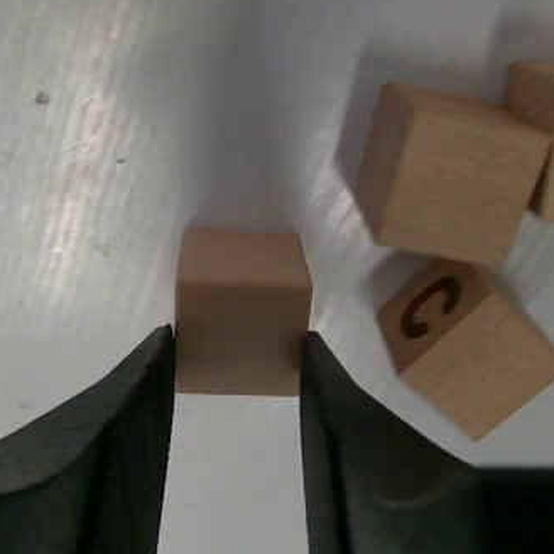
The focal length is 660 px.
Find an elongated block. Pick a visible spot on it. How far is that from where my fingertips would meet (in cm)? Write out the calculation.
Where the fingertips would meet: pixel (236, 343), depth ≈ 14.9 cm
Elongated block: pixel (244, 281), depth ≈ 14.2 cm
Forward = object depth − fingertip depth = 14.2 − 14.9 = -0.7 cm
Right of the fingertips ≈ 0.2 cm
Down from the fingertips ≈ -1.4 cm
Straight-line distance = √(forward² + right² + down²) = √((-0.7)² + 0.2² + (-1.4)²) = 1.6 cm
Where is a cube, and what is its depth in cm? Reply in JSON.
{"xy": [451, 168], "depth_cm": 13.3}
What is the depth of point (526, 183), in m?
0.134
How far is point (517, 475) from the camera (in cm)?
3.4
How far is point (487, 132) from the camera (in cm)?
13.0
